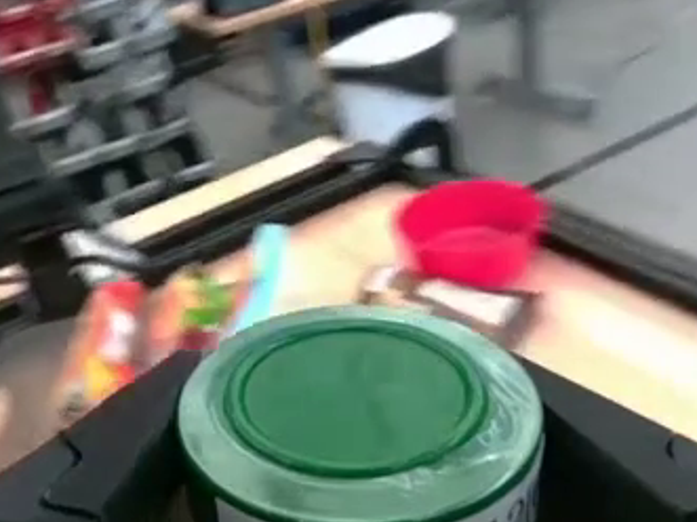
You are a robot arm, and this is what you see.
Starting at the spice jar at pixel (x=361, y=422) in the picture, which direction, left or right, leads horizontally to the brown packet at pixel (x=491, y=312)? right
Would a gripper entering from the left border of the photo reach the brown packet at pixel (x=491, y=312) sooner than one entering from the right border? no
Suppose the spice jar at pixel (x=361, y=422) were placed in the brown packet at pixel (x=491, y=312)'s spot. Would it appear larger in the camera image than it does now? no
